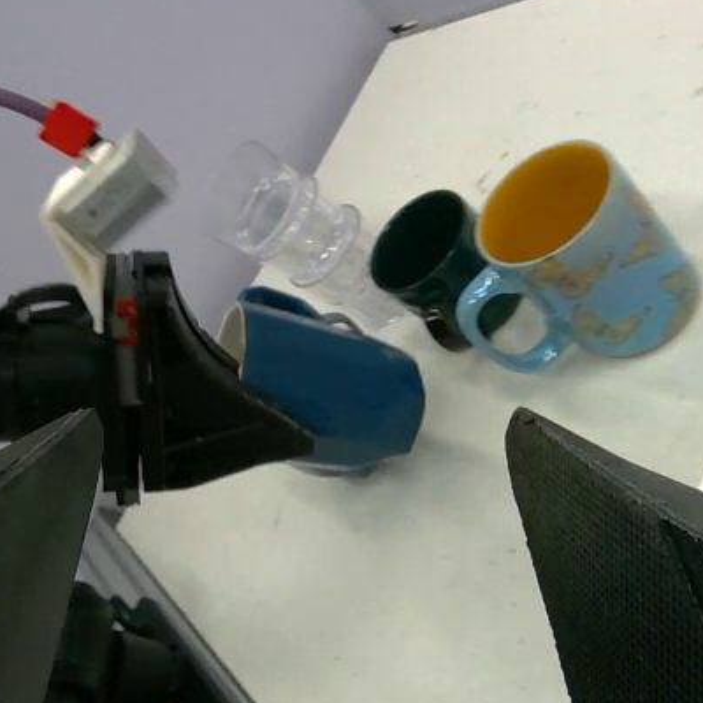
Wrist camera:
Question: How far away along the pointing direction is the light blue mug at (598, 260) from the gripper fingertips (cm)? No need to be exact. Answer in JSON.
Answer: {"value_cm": 18}

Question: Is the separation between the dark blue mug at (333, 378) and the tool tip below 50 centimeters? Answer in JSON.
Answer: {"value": true}

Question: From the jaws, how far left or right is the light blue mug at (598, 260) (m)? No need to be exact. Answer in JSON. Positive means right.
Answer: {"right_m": 0.15}

